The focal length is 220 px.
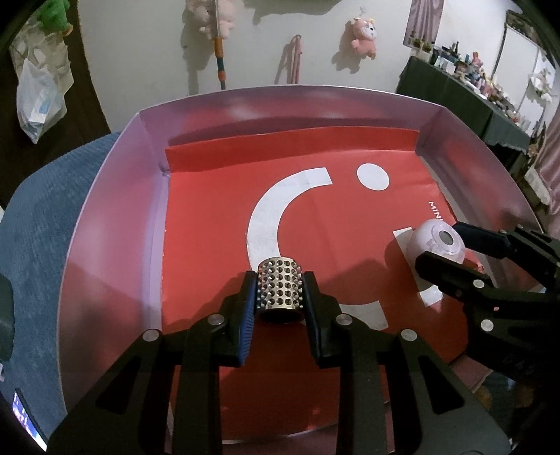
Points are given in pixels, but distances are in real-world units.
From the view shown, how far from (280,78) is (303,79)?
0.133m

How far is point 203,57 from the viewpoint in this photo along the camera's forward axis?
766mm

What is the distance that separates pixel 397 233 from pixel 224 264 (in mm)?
130

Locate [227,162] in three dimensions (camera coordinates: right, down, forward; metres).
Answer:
(-0.043, -0.053, 0.178)

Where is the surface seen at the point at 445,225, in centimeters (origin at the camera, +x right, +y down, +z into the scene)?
(12.5, 0.1, 12.7)

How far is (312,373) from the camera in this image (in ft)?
0.317

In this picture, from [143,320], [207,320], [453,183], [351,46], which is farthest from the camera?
[351,46]

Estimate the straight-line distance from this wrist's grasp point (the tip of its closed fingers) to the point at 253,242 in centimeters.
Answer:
3.0

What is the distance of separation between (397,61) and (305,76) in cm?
64.0

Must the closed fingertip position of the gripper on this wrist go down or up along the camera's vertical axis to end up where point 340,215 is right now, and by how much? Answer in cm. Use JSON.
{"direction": "up", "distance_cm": 4.1}

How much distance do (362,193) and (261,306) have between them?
12.6 cm

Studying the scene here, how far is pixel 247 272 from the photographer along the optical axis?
0.114 metres

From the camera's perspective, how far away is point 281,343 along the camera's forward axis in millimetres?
107

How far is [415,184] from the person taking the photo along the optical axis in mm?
179

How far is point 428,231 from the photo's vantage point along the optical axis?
125mm

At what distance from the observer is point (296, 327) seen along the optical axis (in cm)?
11.3

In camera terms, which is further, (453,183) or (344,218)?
(453,183)

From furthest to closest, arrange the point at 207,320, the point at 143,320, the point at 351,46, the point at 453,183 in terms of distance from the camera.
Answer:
the point at 351,46 → the point at 453,183 → the point at 143,320 → the point at 207,320

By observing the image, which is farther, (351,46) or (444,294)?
(351,46)

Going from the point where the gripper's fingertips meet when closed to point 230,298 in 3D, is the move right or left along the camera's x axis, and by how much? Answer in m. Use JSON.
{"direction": "left", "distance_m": 0.023}

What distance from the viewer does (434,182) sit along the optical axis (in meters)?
0.181

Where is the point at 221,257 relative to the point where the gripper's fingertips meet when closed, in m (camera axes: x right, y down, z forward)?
(-0.037, -0.013, 0.005)

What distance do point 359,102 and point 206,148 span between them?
5.51 inches

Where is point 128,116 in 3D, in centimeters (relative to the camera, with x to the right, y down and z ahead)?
(-82.7, -59.8, 87.7)

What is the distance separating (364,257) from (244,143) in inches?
5.03

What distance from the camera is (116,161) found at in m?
0.101

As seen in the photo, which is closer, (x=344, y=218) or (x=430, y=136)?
(x=344, y=218)
